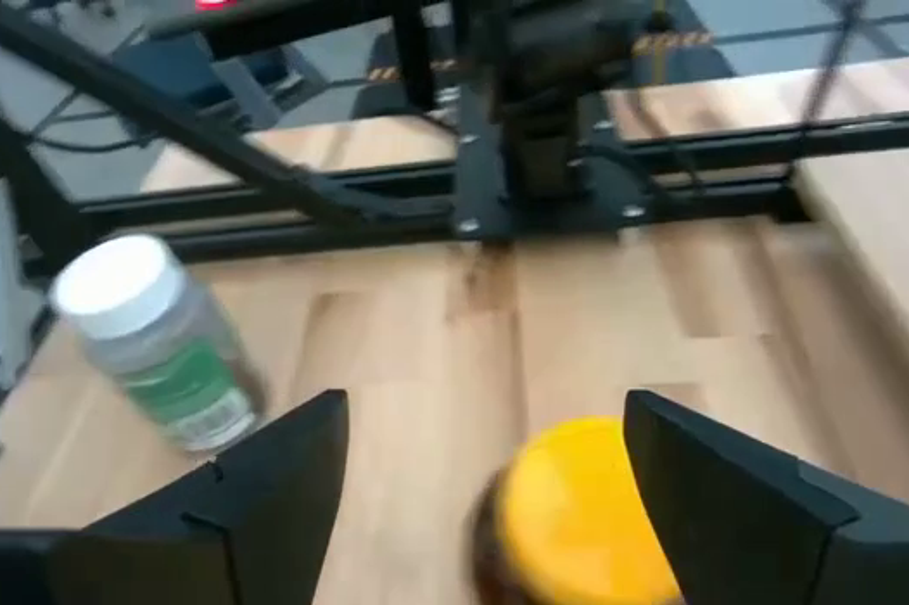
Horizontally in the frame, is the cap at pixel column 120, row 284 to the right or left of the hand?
Left.

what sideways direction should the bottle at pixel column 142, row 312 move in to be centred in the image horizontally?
Right.

